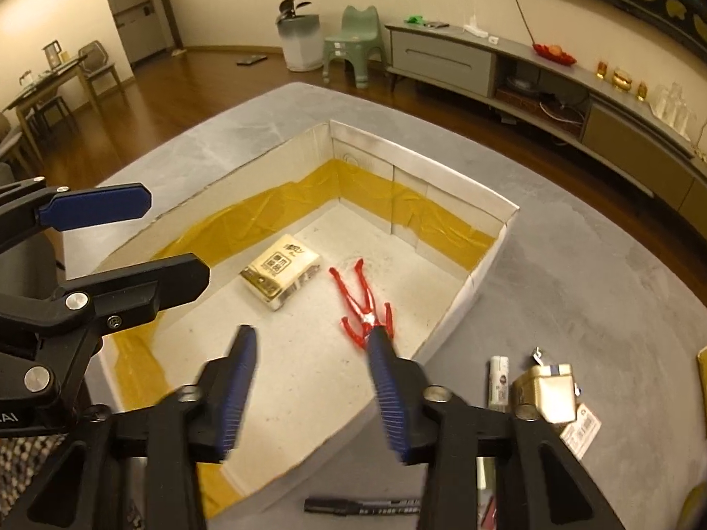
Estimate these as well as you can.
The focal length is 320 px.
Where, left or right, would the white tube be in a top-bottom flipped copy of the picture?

right

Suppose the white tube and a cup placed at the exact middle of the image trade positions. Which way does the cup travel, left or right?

right

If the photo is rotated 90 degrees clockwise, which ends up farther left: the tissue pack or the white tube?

the white tube

